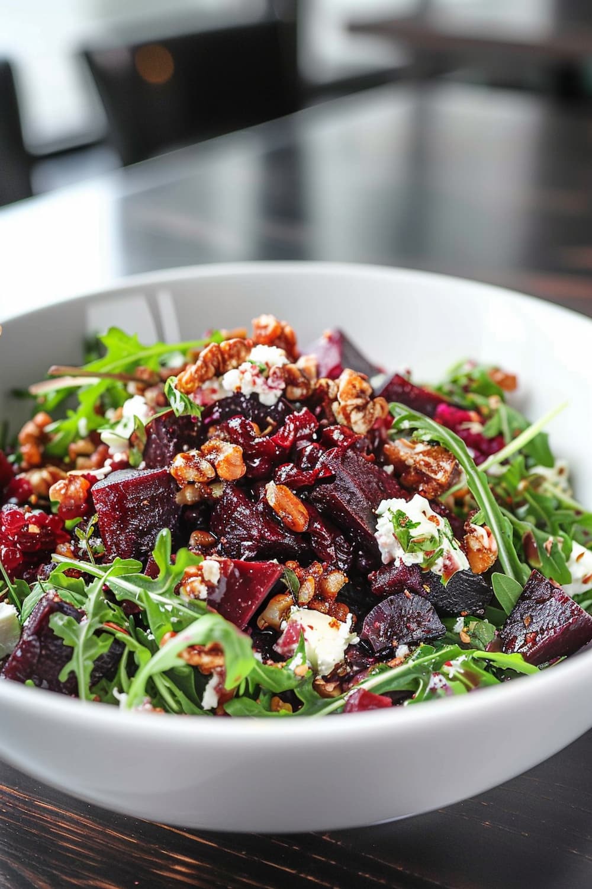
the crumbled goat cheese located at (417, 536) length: 1.0 inches.
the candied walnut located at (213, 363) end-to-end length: 0.9 inches.
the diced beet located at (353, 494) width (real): 0.8 inches.
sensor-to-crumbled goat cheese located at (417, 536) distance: 12.6 inches.
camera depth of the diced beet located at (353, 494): 12.9 inches.
